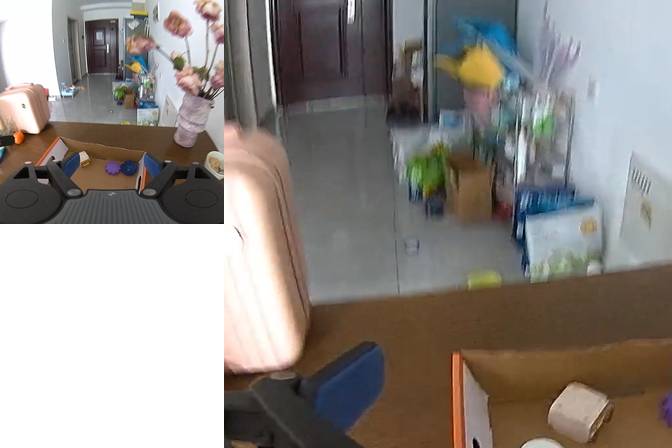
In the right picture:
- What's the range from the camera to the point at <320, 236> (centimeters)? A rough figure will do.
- 236 cm
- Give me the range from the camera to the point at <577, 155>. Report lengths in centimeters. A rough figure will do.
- 199 cm
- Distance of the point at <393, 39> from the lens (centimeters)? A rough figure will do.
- 431 cm
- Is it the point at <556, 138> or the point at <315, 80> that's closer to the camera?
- The point at <556, 138>
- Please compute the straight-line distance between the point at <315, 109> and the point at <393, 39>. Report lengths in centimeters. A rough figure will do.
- 97 cm
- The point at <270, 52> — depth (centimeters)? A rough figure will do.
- 419 cm
